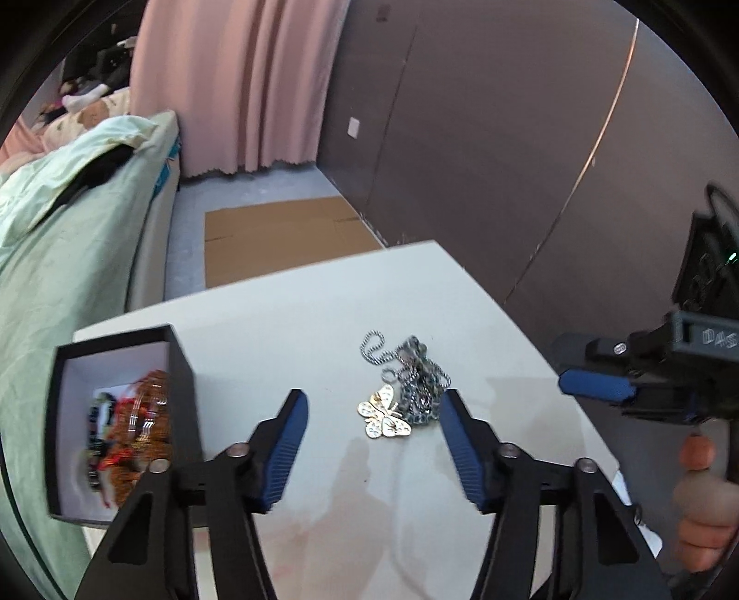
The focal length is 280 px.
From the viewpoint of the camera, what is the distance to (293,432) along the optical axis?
9.2 centimetres

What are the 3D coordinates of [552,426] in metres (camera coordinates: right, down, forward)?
(0.167, 0.097, 0.211)

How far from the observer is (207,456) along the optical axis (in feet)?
0.485

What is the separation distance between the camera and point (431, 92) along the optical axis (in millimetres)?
655

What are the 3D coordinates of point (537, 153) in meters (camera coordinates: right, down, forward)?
(0.366, -0.369, 0.468)

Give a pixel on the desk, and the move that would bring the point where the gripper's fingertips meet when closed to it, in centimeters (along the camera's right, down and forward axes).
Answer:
(287,323), offset (-7.1, -3.3, 10.2)

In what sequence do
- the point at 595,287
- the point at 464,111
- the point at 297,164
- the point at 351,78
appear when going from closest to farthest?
1. the point at 595,287
2. the point at 464,111
3. the point at 351,78
4. the point at 297,164

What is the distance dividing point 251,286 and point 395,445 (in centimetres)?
18.8

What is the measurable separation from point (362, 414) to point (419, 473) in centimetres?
5.9

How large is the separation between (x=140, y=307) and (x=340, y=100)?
1.322m

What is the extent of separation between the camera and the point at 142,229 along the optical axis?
51.2cm

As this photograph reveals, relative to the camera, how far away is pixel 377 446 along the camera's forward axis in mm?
182

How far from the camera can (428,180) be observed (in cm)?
79.7

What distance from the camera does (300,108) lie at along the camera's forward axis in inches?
44.47

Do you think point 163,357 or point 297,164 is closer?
point 163,357

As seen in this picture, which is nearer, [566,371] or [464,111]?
[566,371]

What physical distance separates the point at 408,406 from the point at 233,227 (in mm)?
1088

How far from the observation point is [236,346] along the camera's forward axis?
0.681ft
